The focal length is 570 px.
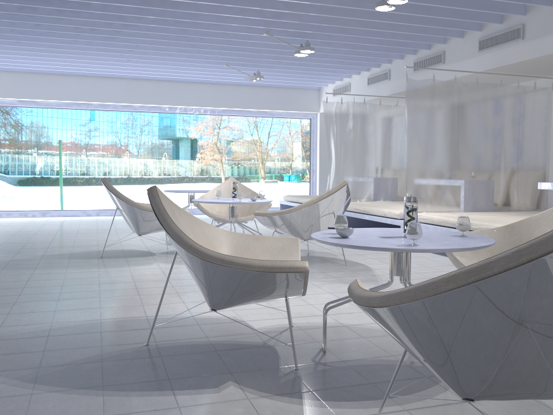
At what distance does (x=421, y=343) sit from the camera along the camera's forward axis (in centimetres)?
150

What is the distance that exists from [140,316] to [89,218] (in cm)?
702

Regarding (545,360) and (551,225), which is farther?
(551,225)

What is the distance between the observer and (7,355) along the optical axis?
2.55m

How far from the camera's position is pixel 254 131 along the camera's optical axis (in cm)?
1258

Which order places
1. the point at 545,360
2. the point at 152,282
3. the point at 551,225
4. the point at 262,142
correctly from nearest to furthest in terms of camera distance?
the point at 545,360, the point at 551,225, the point at 152,282, the point at 262,142

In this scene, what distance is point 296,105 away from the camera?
11.0 meters

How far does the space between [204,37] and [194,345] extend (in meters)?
5.32

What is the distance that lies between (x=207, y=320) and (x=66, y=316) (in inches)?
31.7

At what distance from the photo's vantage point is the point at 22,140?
36.6ft

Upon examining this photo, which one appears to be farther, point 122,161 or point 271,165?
point 271,165

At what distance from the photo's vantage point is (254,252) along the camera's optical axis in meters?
3.02

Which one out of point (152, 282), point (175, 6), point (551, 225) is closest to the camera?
point (551, 225)

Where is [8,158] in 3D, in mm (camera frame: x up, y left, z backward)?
(955, 5227, -11115)

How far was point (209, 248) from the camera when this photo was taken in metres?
2.91

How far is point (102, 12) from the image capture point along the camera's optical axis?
583 centimetres

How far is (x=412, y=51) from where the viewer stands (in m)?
7.72

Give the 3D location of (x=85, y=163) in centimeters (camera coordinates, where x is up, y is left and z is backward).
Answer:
(89, 387, -1155)

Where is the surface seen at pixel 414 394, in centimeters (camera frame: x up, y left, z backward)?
(-70, -52, -212)

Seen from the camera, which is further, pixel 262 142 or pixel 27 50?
pixel 262 142

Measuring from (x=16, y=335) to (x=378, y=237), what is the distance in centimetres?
185

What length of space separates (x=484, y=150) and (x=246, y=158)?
6.86m

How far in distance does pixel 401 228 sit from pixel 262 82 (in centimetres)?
782
